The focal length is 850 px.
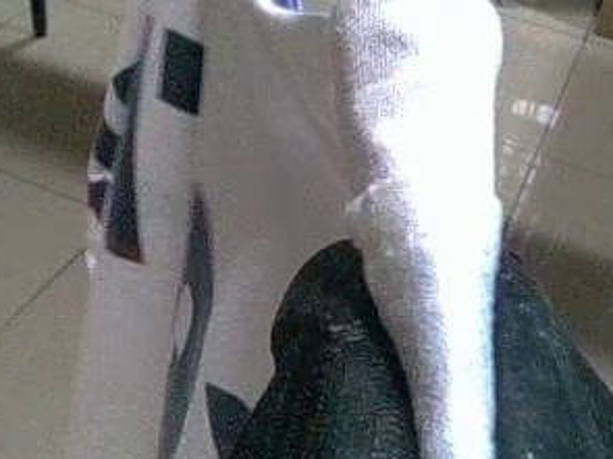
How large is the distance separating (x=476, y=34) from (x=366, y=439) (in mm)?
36

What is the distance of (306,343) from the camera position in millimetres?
68

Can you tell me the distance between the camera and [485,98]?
0.240ft

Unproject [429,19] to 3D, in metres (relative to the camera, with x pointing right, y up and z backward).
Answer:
(0.010, 0.018, -0.071)

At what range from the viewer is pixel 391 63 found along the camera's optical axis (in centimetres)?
7.1

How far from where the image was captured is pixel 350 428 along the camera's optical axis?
63 millimetres

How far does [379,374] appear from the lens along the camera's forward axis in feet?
0.22

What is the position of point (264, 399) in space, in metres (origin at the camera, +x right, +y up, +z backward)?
(-0.003, -0.014, -0.068)

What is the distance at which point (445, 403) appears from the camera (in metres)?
0.06

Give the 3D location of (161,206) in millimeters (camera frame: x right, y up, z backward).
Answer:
(-46, 8, -274)

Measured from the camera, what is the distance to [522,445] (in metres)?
0.06

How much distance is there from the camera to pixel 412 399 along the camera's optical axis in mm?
64

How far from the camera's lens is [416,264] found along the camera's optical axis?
2.60 inches

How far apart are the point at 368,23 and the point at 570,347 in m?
0.03
